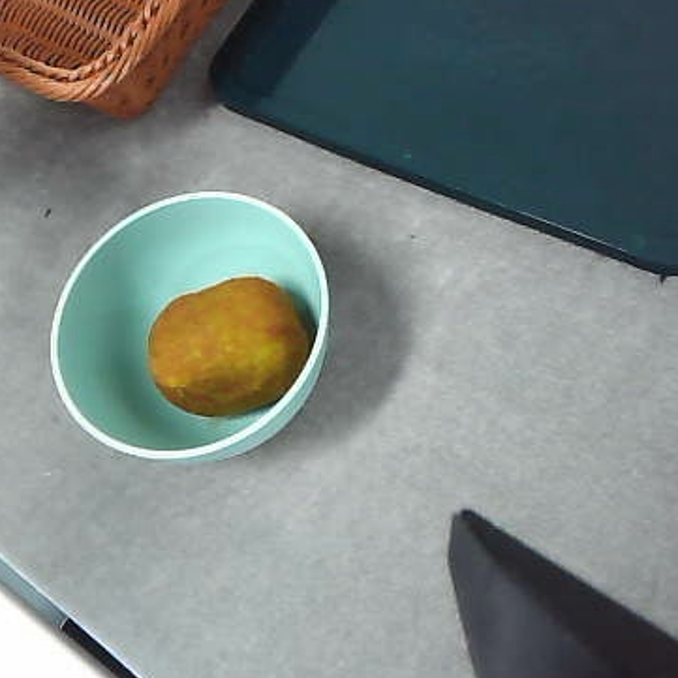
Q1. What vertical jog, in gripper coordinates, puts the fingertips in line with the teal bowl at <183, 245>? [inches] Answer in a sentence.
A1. The TCP, moving up or down in the gripper's frame to center on the teal bowl at <183, 245>, needs to go 1.2 in down.

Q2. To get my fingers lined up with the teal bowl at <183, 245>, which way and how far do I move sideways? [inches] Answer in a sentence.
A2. Centering the tool tip on the teal bowl at <183, 245> calls for a sideways translation of 0.6 in left.

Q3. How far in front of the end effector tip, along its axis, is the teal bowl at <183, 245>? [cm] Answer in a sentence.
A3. The along-axis distance from the fingertips to the teal bowl at <183, 245> works out to 27.7 cm.

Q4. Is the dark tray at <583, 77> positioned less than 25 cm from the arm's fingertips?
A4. No

